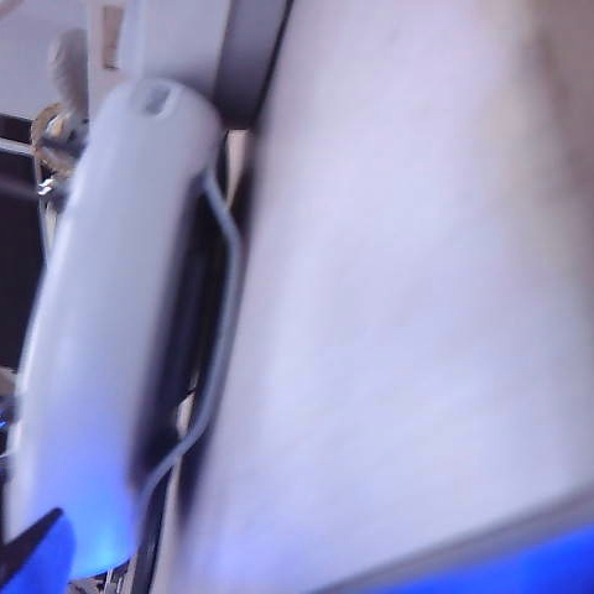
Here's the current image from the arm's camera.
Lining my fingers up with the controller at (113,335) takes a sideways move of 6 cm to the left.
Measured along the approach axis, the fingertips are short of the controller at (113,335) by 7 cm.
